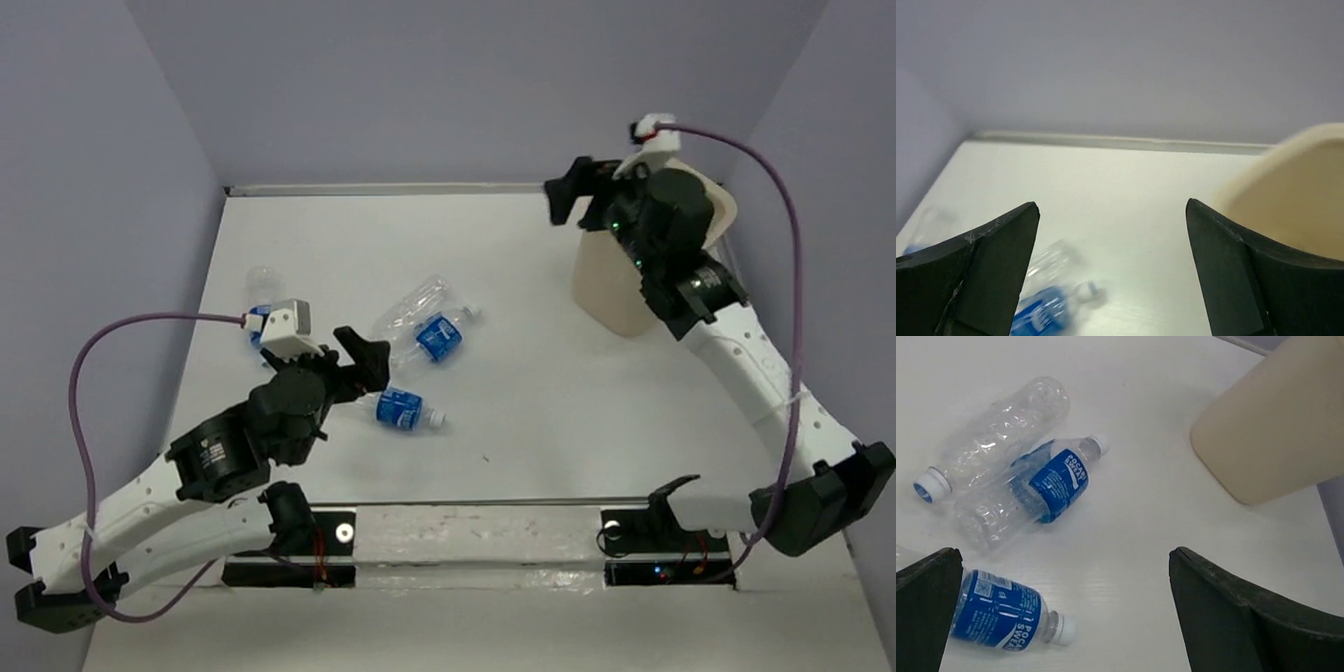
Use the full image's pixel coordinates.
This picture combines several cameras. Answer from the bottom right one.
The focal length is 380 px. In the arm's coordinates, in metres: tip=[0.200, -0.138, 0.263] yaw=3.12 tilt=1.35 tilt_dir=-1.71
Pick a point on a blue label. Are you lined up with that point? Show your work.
Blue label: pixel (997, 610)
Spot straight below the gripper: (968, 624)
Gap right in the picture ≈ 0.022 m
Gap up in the picture ≈ 0.012 m
Picture right, in the arm's axes = (cos(yaw), sin(yaw)) = (cos(3.12), sin(3.12)) = (-1.000, 0.022)
Picture up, in the arm's axes = (-sin(yaw), cos(yaw)) = (-0.022, -1.000)
Move = gap right * picture right + gap up * picture up = 0.022 * (-1.000, 0.022) + 0.012 * (-0.022, -1.000) = (-0.022, -0.012) m
Goal = tip + move = (0.200, -0.138) + (-0.022, -0.012) = (0.178, -0.150) m
Distance to move = sqrt((-0.022)^2 + (-0.012)^2) = 0.025 m
Lined up (within 0.02 m)? 0.025 >= 0.02, so no
